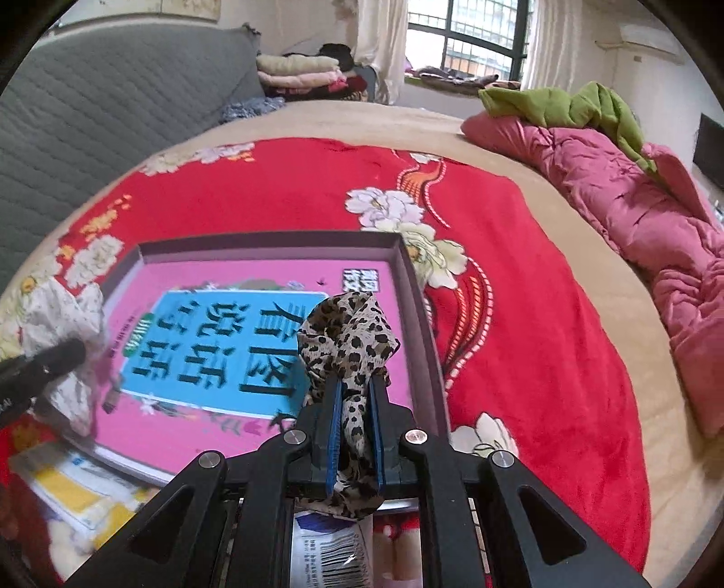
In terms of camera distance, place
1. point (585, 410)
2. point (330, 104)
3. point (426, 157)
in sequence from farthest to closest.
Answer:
point (330, 104) > point (426, 157) > point (585, 410)

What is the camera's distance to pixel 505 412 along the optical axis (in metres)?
0.169

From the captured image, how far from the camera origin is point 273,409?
161 mm

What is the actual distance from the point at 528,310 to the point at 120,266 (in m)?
0.429

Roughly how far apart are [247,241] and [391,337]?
195mm

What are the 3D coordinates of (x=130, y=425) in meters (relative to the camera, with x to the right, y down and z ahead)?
(-0.160, 0.082, 0.135)

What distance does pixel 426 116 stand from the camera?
1.085 meters

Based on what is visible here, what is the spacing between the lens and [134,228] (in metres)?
0.303

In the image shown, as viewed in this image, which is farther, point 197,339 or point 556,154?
point 556,154

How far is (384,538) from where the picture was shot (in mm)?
104

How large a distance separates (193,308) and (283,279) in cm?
8.9

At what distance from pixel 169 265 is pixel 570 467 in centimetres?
42.0

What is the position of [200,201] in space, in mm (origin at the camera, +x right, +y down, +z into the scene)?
(-236, -163, 350)

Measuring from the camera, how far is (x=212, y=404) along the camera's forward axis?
15.8 centimetres

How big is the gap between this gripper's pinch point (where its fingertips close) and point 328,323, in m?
0.041

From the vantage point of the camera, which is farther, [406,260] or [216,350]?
[406,260]

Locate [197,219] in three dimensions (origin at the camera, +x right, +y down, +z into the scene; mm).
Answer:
(-217, -123, 321)

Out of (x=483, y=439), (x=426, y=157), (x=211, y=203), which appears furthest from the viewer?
(x=426, y=157)

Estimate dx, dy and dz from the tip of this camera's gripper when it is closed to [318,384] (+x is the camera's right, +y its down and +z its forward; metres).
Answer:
(-0.020, 0.000, 0.003)

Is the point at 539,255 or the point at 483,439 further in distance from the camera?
the point at 539,255

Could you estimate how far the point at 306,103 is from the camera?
120.1 centimetres

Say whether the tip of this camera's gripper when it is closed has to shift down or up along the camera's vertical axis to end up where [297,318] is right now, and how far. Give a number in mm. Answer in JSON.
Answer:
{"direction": "up", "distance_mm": 30}

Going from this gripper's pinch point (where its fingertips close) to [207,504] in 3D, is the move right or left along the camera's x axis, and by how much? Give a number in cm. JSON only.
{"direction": "left", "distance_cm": 3.5}

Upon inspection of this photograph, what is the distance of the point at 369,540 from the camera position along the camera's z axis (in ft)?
0.279

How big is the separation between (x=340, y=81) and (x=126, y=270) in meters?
1.753

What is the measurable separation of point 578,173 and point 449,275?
630mm

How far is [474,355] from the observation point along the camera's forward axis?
0.653 feet
